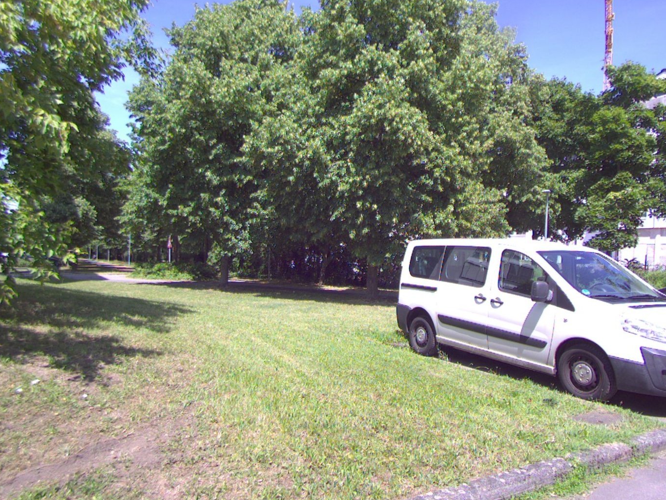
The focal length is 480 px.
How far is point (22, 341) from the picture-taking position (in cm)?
454

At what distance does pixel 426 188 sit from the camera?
16.1m

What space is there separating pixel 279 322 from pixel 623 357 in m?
5.44

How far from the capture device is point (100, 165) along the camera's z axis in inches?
260

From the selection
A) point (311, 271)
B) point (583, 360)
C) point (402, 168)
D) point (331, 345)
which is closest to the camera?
point (583, 360)

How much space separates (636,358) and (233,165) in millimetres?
16010

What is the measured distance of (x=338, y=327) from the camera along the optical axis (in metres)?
9.11

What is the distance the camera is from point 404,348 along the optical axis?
24.0 feet

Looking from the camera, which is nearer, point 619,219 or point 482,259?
point 482,259

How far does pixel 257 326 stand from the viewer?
7709 mm

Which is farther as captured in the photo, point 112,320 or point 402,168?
point 402,168

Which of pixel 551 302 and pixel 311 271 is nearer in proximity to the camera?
pixel 551 302

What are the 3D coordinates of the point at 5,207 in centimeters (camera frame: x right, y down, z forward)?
(-376, -46, 547)

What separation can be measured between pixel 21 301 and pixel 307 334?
4.14m

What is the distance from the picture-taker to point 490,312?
22.1 feet

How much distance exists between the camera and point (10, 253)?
5.08 m

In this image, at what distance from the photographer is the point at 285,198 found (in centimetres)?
1650

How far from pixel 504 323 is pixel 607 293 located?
132 cm

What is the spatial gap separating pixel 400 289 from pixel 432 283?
0.88m

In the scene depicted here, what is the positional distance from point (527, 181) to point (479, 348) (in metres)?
16.0

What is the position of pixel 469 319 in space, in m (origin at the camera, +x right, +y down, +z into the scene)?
(2.04, 1.00, 7.14)

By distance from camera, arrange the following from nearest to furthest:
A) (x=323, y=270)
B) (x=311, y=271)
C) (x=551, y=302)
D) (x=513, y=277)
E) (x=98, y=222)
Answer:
(x=551, y=302), (x=513, y=277), (x=323, y=270), (x=311, y=271), (x=98, y=222)

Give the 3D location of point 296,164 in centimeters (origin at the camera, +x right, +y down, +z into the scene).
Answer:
(-117, -258, 1526)
